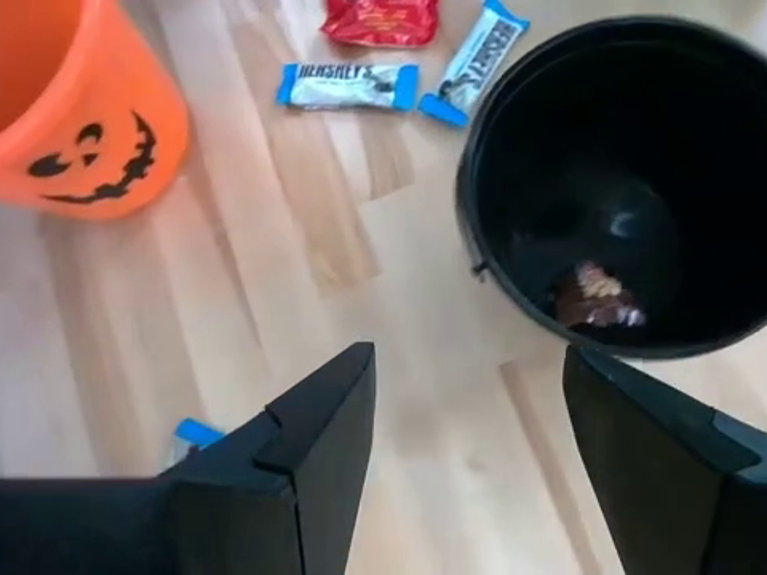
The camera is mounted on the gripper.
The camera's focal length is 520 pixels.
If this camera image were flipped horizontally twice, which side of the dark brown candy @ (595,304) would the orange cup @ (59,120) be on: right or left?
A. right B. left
B
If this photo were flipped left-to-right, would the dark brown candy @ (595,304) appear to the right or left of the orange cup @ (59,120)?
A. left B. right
A
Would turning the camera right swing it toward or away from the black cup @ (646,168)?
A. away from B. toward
B
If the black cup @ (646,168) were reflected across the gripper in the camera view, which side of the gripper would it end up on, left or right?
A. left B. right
A
